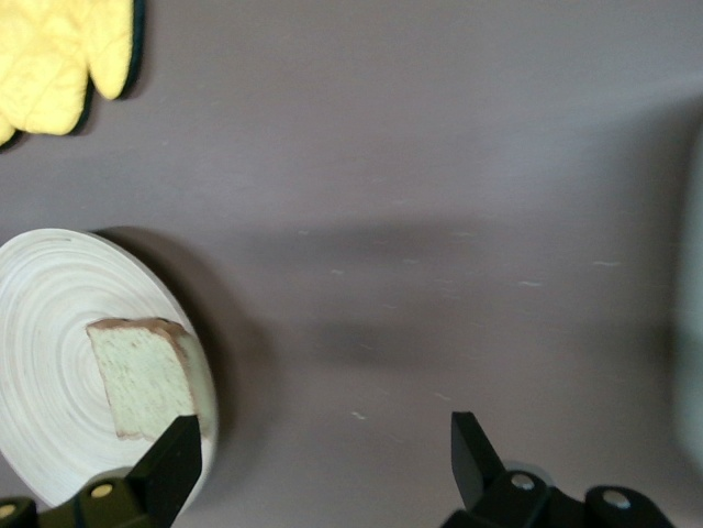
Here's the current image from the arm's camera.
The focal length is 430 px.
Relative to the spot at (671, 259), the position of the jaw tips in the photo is lower.
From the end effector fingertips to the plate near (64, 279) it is 366 millimetres.
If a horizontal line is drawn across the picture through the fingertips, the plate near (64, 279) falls above it.
